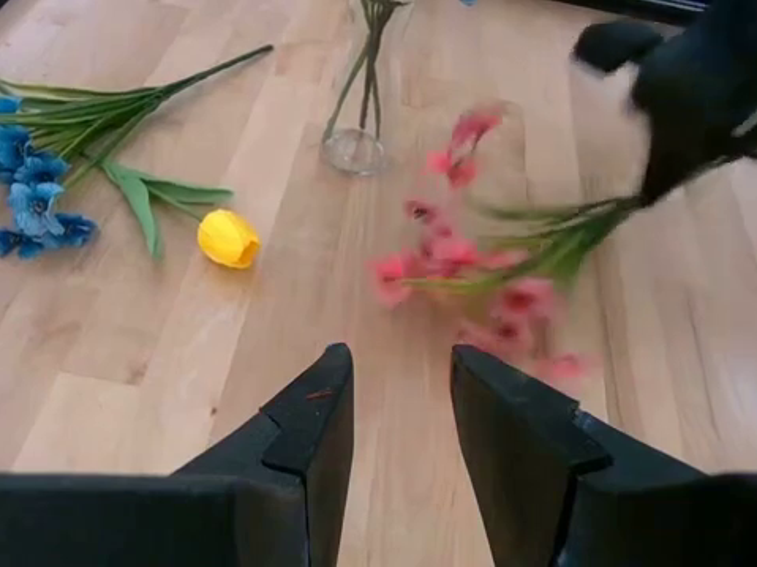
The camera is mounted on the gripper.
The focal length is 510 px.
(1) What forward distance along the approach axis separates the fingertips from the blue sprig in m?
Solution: Roughly 0.241 metres ahead of the tips.
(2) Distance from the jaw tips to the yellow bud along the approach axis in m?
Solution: 0.218 metres or so.
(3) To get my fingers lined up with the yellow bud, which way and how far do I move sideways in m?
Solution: Probably 0.092 metres to the left.
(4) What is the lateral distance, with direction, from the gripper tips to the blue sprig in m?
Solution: About 0.239 metres to the left, I think.
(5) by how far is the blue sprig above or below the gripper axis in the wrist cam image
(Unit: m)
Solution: It's 0.023 metres up.
